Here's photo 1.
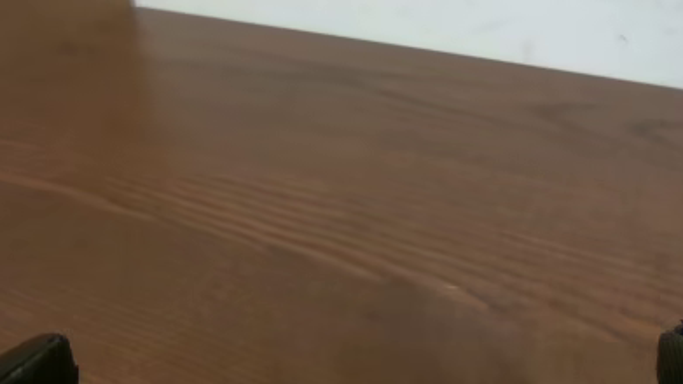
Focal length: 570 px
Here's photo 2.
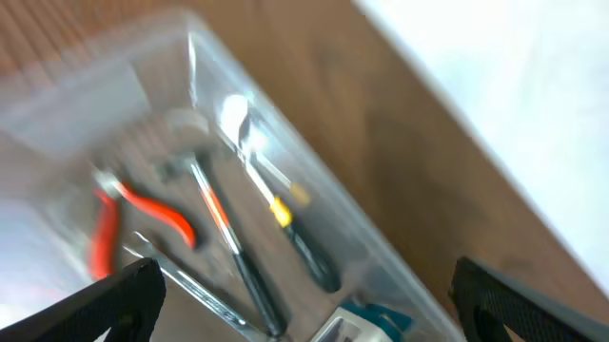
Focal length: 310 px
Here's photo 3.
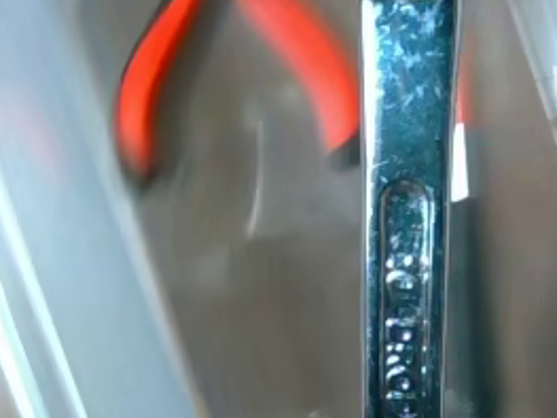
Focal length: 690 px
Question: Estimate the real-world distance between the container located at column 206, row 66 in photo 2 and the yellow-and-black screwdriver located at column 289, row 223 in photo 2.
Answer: 18.8 cm

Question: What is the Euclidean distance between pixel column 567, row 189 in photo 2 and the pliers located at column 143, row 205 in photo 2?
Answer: 46.5 cm

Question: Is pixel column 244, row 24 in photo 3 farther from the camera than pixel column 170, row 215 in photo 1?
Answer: No

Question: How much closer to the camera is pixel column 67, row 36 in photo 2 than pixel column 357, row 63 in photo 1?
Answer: 30.4 cm

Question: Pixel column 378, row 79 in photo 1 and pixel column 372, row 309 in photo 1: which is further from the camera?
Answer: Pixel column 378, row 79 in photo 1

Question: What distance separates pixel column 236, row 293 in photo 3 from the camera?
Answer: 24.2 cm

